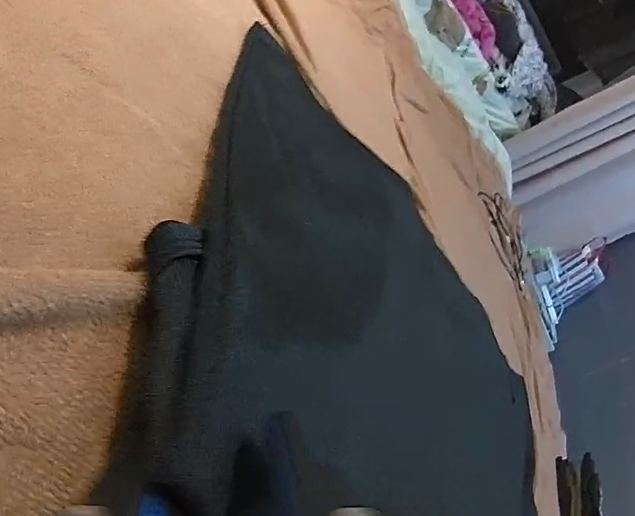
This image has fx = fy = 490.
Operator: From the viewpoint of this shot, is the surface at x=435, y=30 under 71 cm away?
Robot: No
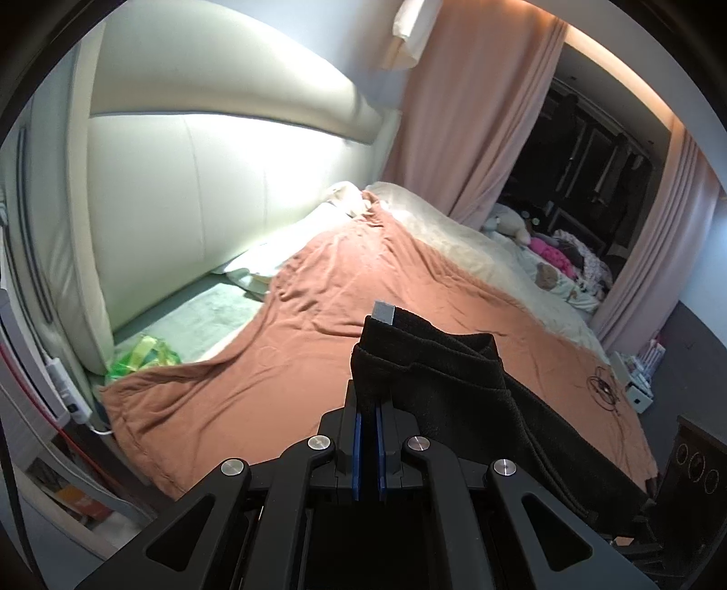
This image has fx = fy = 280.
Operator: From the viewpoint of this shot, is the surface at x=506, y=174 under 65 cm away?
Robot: No
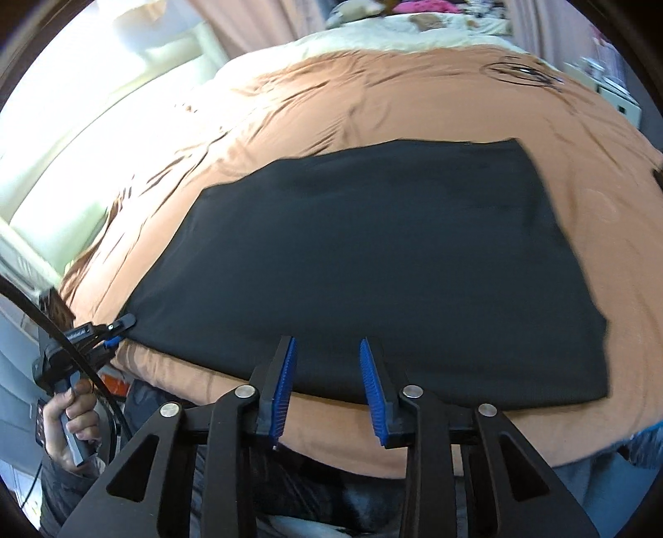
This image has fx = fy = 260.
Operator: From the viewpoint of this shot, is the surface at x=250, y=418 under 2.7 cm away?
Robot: No
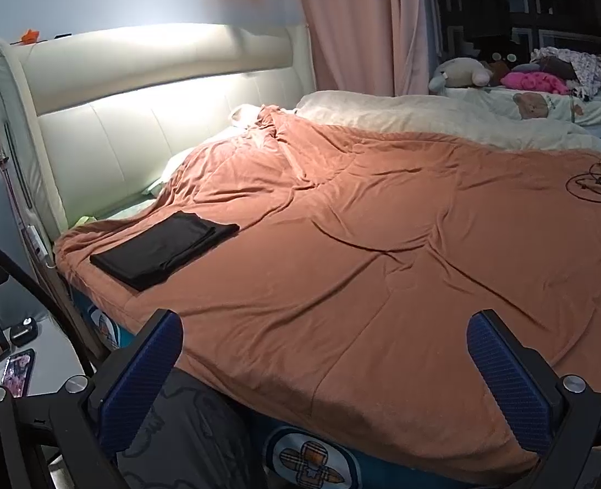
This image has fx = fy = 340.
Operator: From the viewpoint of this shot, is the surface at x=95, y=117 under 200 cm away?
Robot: Yes
